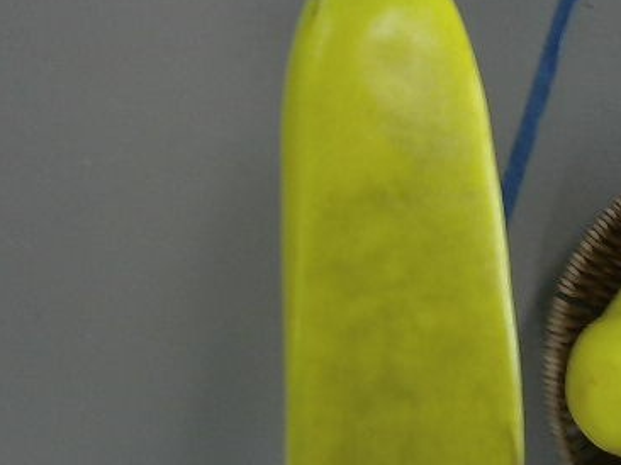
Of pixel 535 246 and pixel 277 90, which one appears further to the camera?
pixel 277 90

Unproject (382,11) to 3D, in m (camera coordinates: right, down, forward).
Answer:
(0.012, -0.038, 0.131)

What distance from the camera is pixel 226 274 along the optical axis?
1.492ft

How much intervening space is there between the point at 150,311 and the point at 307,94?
352 mm

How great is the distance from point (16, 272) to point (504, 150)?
0.979ft

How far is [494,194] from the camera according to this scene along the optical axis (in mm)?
133

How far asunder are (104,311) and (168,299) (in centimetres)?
4.1

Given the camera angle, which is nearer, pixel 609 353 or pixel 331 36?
pixel 331 36

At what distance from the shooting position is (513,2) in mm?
413

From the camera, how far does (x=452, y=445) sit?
12.3 centimetres

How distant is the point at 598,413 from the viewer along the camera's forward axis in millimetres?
350

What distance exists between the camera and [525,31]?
0.412 m

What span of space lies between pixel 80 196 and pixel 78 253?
0.113 ft

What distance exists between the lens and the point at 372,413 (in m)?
0.124

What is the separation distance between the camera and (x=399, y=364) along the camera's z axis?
0.404 feet

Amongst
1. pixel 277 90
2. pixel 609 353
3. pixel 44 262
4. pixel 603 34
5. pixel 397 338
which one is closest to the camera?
pixel 397 338

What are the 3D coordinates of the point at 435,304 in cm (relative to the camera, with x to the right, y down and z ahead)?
(2.0, 1.1, 12.4)

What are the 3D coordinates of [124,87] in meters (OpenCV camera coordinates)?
(-0.111, -0.086, 0.463)

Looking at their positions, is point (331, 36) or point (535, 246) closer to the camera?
point (331, 36)

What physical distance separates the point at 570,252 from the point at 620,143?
0.205ft

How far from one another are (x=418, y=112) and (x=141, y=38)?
36.5 cm

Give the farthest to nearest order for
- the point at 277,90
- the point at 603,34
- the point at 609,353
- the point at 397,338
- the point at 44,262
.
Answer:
the point at 44,262
the point at 277,90
the point at 603,34
the point at 609,353
the point at 397,338

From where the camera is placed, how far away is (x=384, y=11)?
13.1 centimetres
